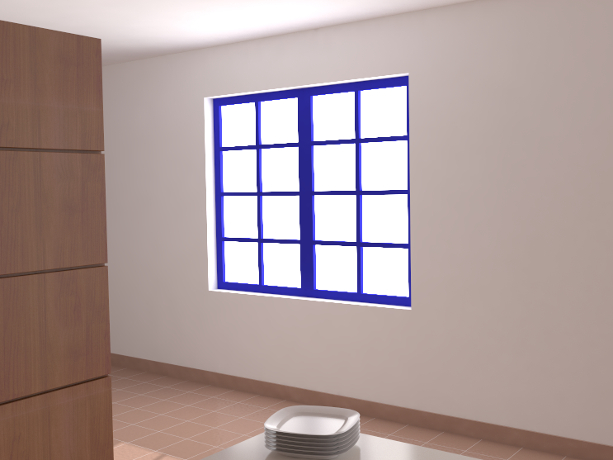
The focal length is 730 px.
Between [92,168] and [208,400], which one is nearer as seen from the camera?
[92,168]

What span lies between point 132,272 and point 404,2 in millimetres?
3177

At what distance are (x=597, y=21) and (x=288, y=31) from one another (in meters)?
1.98

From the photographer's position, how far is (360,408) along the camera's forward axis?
4710 millimetres

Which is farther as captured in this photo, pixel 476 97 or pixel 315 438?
pixel 476 97

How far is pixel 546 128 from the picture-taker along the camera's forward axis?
3898mm

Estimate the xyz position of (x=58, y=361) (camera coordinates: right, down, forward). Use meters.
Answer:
(-0.84, 0.44, 2.48)

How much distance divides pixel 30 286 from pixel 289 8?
8.10ft

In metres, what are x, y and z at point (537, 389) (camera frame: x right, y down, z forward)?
(1.27, 0.87, 4.01)

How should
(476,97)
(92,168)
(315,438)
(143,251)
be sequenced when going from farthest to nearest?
(143,251) → (476,97) → (92,168) → (315,438)

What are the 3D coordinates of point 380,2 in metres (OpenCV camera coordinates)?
(0.42, -1.28, 4.11)

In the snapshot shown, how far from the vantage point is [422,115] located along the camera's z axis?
14.2 ft

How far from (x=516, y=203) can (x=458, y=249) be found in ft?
1.45

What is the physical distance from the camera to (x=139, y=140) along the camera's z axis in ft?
19.2

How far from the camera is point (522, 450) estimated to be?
4.02 metres

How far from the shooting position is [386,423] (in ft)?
14.9

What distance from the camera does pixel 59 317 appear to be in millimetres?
2483

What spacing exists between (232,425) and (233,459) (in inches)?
112

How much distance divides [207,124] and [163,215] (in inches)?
32.4

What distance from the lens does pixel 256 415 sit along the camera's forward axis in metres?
4.74

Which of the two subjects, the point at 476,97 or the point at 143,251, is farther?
the point at 143,251

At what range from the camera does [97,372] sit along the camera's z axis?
261 cm

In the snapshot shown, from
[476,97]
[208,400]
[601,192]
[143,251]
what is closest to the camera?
[601,192]
